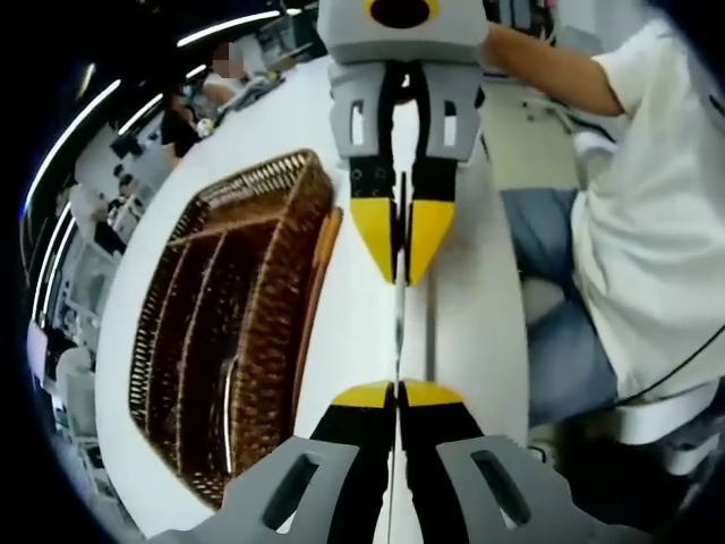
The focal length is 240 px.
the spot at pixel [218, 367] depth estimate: 0.15 m
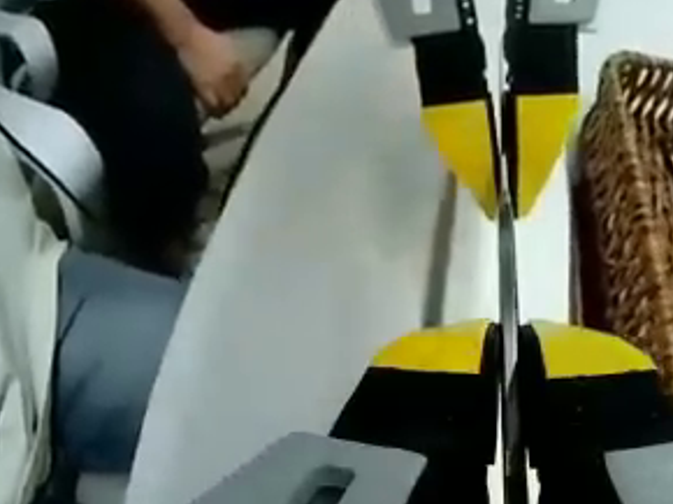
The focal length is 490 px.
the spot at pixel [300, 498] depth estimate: 0.07 m
